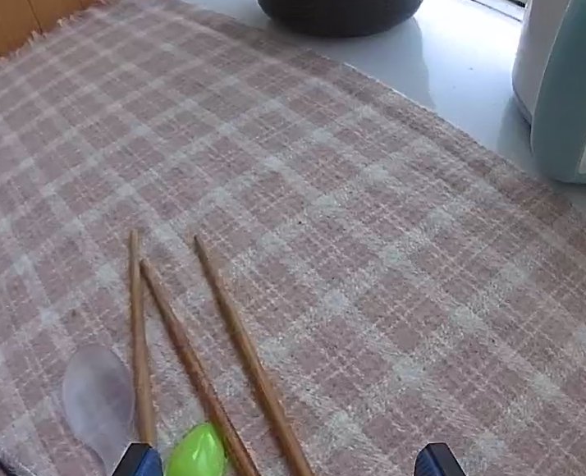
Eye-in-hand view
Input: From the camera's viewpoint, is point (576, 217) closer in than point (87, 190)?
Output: Yes.
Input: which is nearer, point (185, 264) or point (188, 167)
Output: Point (185, 264) is closer.
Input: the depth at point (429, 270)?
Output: It's about 9.6 inches away.
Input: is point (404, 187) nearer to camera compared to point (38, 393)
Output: No.
